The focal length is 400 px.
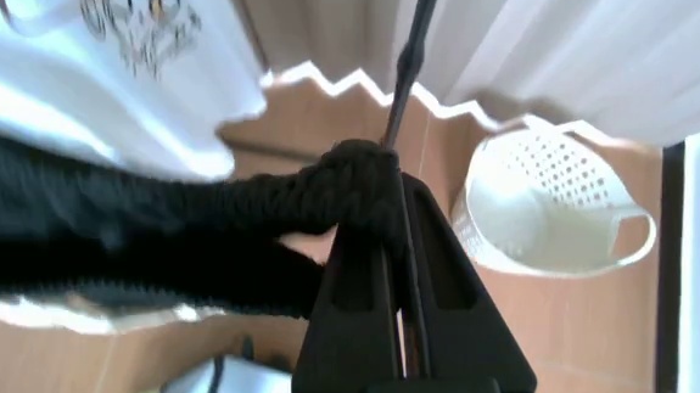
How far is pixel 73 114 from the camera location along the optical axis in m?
0.597

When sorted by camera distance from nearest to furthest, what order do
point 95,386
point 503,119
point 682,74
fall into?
point 682,74 → point 95,386 → point 503,119

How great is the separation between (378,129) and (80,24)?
94.5 centimetres

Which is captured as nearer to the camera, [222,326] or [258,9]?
[258,9]

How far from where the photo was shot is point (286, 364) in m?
1.160

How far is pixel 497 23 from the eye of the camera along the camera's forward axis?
910 millimetres

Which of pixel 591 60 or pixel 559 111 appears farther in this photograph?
pixel 559 111

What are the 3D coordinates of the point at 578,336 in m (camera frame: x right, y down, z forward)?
(0.716, 0.437, 1.210)

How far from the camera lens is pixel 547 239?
1196mm

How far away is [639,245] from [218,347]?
1.183m

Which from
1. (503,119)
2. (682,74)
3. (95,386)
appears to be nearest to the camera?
(682,74)

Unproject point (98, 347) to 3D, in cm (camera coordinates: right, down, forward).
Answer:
(-73.3, 44.0, 116.0)

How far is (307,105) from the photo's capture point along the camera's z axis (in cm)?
137.7

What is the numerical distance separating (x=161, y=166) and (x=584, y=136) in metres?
1.322

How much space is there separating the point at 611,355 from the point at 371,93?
1.140 meters

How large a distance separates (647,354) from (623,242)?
0.483 metres

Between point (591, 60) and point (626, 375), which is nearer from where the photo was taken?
point (591, 60)

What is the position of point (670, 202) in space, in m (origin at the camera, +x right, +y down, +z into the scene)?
(1.055, 0.020, 1.272)

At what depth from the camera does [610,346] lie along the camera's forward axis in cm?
120.4

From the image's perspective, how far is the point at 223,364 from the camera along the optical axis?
36.65 inches

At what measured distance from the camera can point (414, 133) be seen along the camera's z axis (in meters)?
1.357

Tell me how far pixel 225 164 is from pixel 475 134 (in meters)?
0.829

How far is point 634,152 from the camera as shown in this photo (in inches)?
53.02
